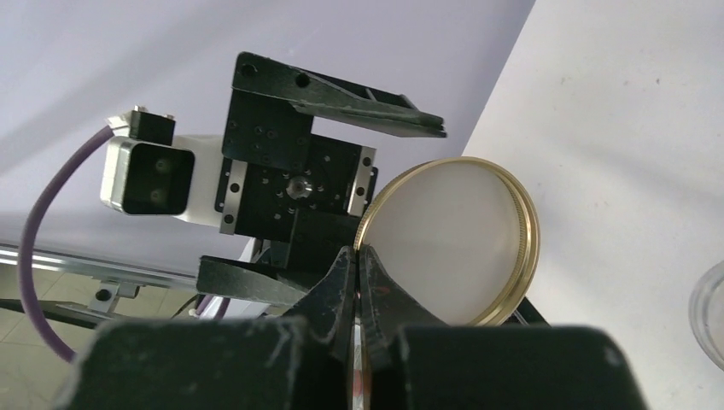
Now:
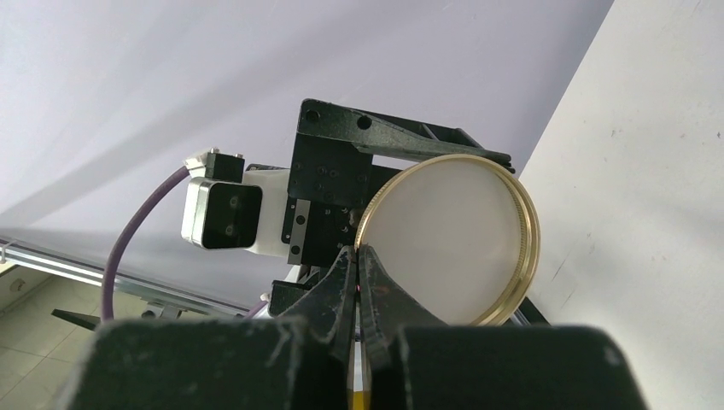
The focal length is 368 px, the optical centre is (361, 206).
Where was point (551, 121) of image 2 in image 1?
[504, 70]
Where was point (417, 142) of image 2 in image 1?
[354, 102]
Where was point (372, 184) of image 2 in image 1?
[312, 147]
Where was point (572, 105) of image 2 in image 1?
[524, 53]
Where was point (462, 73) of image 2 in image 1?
[413, 21]
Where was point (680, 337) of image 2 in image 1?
[617, 277]
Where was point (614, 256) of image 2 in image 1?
[562, 204]
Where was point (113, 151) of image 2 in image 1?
[32, 121]
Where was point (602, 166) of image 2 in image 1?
[552, 116]
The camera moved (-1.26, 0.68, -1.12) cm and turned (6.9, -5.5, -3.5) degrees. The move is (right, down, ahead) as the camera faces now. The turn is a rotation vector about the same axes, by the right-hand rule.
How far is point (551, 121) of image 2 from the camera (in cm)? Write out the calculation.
In image 1: (504, 70)
Lens distortion: small
Without the rotation = (504, 70) rotated by (-6.9, 5.5, 3.5) degrees = (547, 124)
Disparity in x = 547 - 551 = -4 px, too small to triangulate
Estimated depth ≈ 62.0 cm
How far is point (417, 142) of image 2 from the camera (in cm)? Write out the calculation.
In image 1: (354, 102)
Lens distortion: small
Without the rotation = (354, 102) rotated by (-6.9, 5.5, 3.5) degrees = (394, 149)
Disparity in x = 394 - 417 = -23 px
Pixels from centre = 394 - 361 = 33 px
Depth = (focal length · move right - pixels from centre · move ahead) / disparity = (368 · (-1.26) - 33 · (-1.12)) / (-23) = (-463.68 - (-36.96)) / (-23) = -426.72 / (-23) = 18.6 cm
